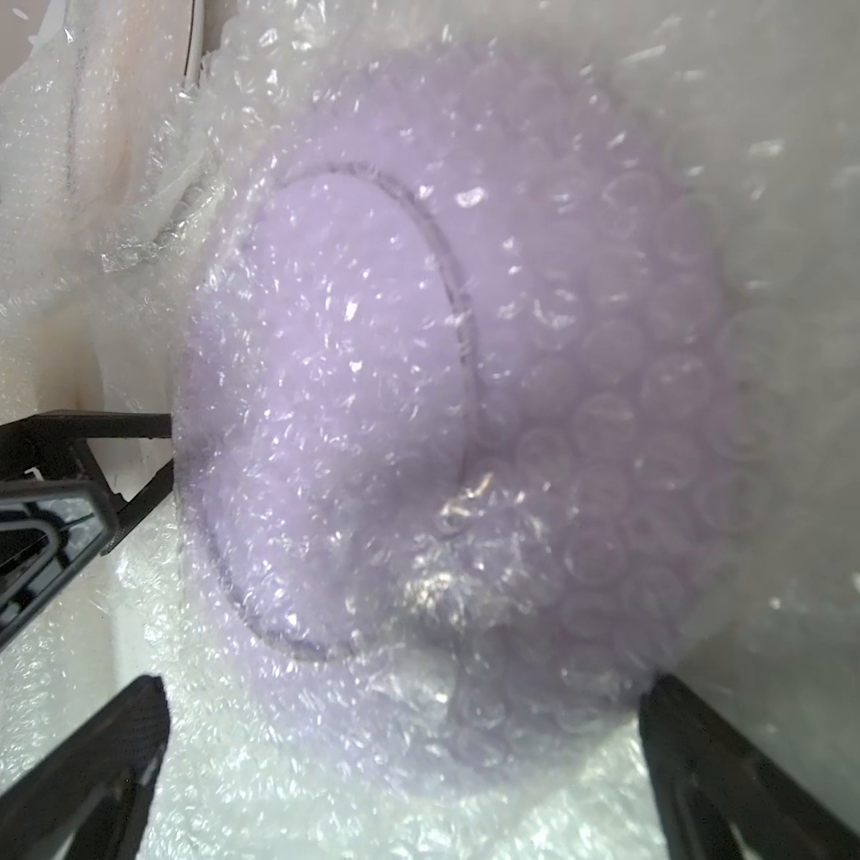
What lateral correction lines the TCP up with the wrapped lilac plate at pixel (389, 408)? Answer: Left 0.4 centimetres.
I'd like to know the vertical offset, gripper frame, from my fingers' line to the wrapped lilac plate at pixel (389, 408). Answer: Up 4.1 centimetres.
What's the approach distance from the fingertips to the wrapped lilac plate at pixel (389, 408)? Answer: 3.8 centimetres.
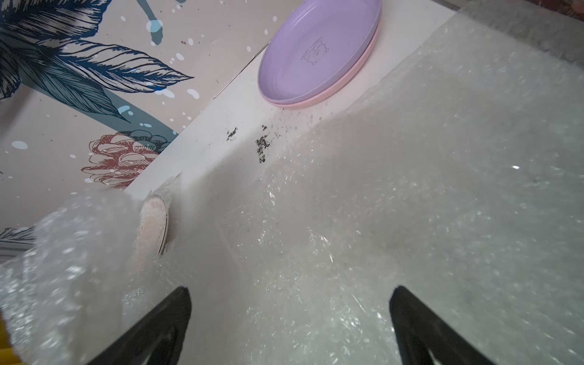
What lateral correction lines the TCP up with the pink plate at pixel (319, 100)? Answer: Right 3.8 centimetres.
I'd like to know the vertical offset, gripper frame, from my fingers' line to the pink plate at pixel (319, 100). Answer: Up 5.4 centimetres.
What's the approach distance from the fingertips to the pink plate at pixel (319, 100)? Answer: 23.6 centimetres.
